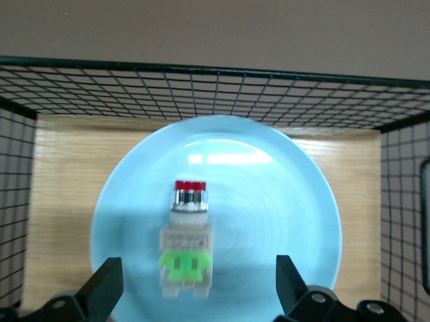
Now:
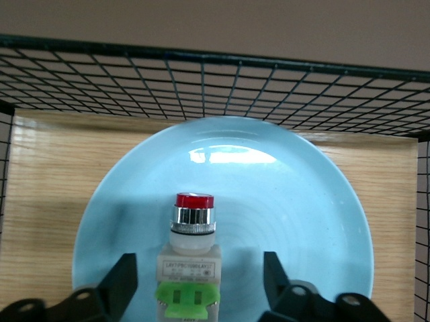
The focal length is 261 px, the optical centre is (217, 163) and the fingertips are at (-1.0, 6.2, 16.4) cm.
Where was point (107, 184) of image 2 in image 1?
[116, 175]
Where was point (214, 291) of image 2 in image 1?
[208, 258]
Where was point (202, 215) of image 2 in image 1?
[196, 197]
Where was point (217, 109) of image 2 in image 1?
[206, 109]
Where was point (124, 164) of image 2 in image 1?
[130, 158]
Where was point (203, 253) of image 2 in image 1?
[197, 227]
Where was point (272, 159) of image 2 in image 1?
[256, 151]
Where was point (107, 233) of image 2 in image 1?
[118, 215]
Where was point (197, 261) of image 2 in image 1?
[193, 234]
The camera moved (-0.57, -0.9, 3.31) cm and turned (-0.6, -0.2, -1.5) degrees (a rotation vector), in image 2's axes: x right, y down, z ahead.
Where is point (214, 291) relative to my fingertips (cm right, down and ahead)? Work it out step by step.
Same point in image 1: (208, 258)
Lens distortion: small
Corrected for the turn = (208, 258) rotated by (0.6, 0.2, 1.5) degrees = (207, 255)
Parallax in y = 255 - 291 = -36 px
Pixels from centre = 255 - 163 = 92 px
Depth = (focal length * move down - pixels from centre * move ahead) / parallax = (261 * (-0.9) - 92 * 3.31) / (-36) = (-234.9 - 304.52) / (-36) = -539.42 / (-36) = 15.0 cm
Right of the camera = (x - centre x) * depth / focal length = (214 - 217) * 15.0 / 261 = -0.2 cm
Down from the camera = (y - centre y) * depth / focal length = (291 - 163) * 15.0 / 261 = 7.4 cm
Offset = (right, down, depth) - fingertips = (-0.2, 7.4, 15.0) - (-1.0, 6.2, 16.4) = (0.8, 1.2, -1.4) cm
Is that point where the fingertips would close? maybe
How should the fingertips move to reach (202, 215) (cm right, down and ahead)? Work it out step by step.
Same point in image 1: (196, 197)
Lens distortion: small
Corrected for the turn = (196, 197) rotated by (0.6, 0.2, 1.5) degrees = (196, 194)
Parallax in y = 194 - 215 = -21 px
Pixels from centre = 194 - 163 = 31 px
Depth = (focal length * move down - pixels from centre * move ahead) / parallax = (261 * (-0.9) - 31 * 3.31) / (-21) = (-234.9 - 102.61) / (-21) = -337.51 / (-21) = 16.1 cm
Right of the camera = (x - centre x) * depth / focal length = (202 - 217) * 16.1 / 261 = -0.9 cm
Down from the camera = (y - centre y) * depth / focal length = (215 - 163) * 16.1 / 261 = 3.2 cm
Offset = (right, down, depth) - fingertips = (-0.9, 3.2, 16.1) - (-1.0, 6.2, 16.4) = (0.1, -3.0, -0.3) cm
Is that point where the fingertips would close? no
